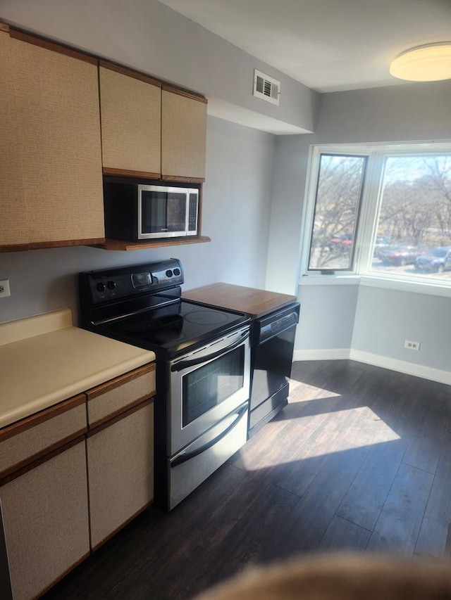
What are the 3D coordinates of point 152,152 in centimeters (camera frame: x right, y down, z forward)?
(-37, -74, 197)

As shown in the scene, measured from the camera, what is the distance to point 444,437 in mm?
2777

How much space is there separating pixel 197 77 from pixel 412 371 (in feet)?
10.5

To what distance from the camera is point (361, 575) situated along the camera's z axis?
0.27 meters

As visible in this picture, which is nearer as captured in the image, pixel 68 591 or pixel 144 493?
pixel 68 591

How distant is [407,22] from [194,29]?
1049 mm

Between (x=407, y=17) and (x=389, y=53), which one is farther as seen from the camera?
(x=389, y=53)

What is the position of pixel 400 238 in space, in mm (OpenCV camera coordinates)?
(1678, -587, 3744)

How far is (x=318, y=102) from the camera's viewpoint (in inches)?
130

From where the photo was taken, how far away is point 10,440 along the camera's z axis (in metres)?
1.27

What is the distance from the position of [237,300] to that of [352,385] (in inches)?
59.8

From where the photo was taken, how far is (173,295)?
2.59 m

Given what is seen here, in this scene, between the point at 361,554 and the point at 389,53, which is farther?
the point at 389,53

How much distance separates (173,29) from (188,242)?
1048 millimetres

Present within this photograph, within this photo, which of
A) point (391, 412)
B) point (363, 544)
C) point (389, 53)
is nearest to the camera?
point (363, 544)

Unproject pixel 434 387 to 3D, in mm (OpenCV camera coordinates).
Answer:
(1888, 790, 3531)

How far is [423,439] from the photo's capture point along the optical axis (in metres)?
2.74

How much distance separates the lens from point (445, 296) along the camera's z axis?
3486mm

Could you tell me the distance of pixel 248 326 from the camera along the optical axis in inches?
92.4

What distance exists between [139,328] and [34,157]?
3.15 ft

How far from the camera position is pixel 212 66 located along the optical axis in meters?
2.17

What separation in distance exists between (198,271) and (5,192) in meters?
1.69

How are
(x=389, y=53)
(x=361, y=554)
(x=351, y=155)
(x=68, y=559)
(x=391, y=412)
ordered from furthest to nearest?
(x=351, y=155) > (x=391, y=412) > (x=389, y=53) > (x=68, y=559) > (x=361, y=554)
